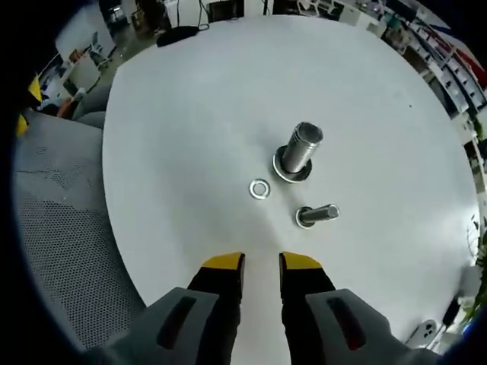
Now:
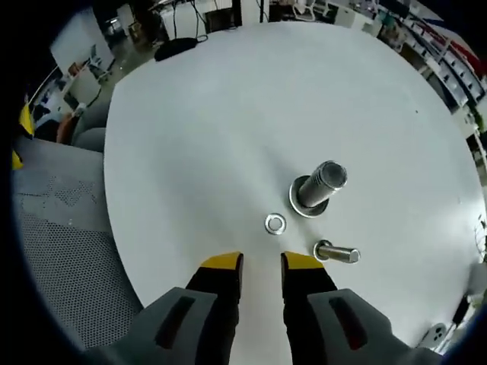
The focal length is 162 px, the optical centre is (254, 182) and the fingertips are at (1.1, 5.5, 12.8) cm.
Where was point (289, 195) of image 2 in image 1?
[273, 161]
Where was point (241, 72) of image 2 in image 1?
[239, 59]
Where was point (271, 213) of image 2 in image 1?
[255, 179]
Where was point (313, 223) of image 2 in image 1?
[297, 190]
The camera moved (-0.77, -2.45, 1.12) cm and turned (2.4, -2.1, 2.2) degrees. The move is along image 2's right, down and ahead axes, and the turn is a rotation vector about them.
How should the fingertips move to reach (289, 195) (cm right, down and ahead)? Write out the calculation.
Match in image 1: (273, 161)
Lens distortion: small
Corrected for the turn = (273, 161) rotated by (-2.4, 2.1, -2.2) degrees = (278, 167)
Parallax in y = 167 - 195 = -28 px
Pixels from centre = 167 - 182 = -15 px
Depth = (focal length * move down - pixels from centre * move ahead) / parallax = (162 * (-2.45) - (-15) * 1.12) / (-28) = (-396.9 - (-16.8)) / (-28) = -380.1 / (-28) = 13.6 cm
Right of the camera = (x - centre x) * depth / focal length = (289 - 254) * 13.6 / 162 = 2.9 cm
Down from the camera = (y - centre y) * depth / focal length = (195 - 182) * 13.6 / 162 = 1.1 cm
From the fingertips = (right, down, depth) - fingertips = (2.9, 1.1, 13.6) - (1.1, 5.5, 12.8) = (1.8, -4.4, 0.8) cm
Is that point where the fingertips would close? no
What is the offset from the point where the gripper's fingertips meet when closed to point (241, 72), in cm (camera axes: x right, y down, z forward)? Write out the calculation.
Match in image 1: (239, 59)
Lens distortion: too large to triangulate
Estimated depth ~ 21.1 cm
Right of the camera ~ -2.0 cm
Down from the camera ~ -17.4 cm
From the fingertips = (right, down, depth) - fingertips = (-2.0, -17.4, 21.1) - (1.1, 5.5, 12.8) = (-3.1, -22.9, 8.3) cm
Is that point where the fingertips would close? no
